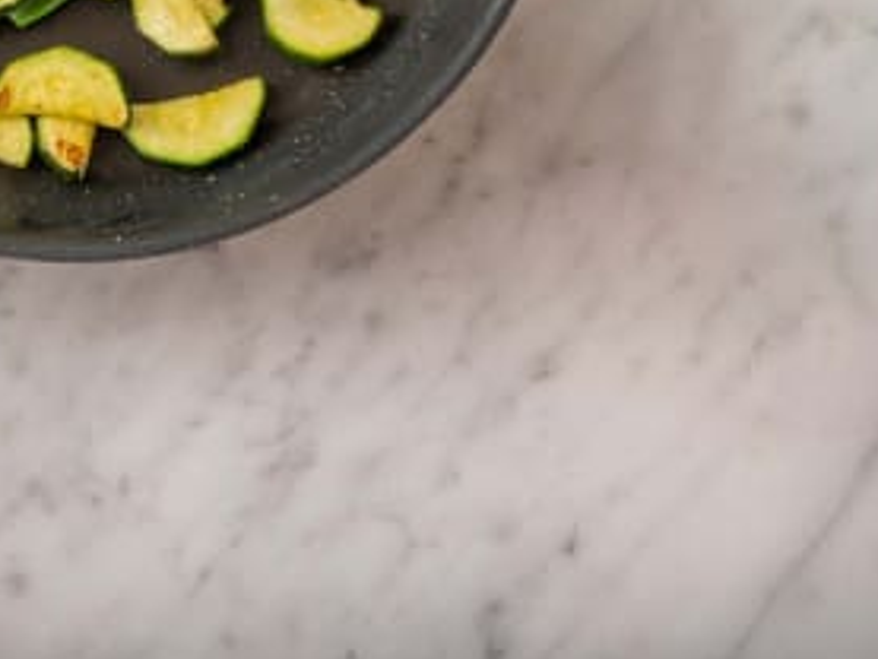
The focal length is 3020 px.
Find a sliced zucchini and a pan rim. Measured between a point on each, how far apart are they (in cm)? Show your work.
Sliced zucchini: pixel (198, 125), depth ≈ 84.6 cm
Pan rim: pixel (194, 226), depth ≈ 80.7 cm
Gap in the image plane ≈ 2.4 cm
Depth gap = 84.6 - 80.7 = 3.9 cm
Distance = √(gap in the image plane² + depth gap²) = √(2.4² + 3.9²) = 4.6 cm
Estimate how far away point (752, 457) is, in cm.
87.5
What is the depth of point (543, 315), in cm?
88.1
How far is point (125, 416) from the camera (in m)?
0.879
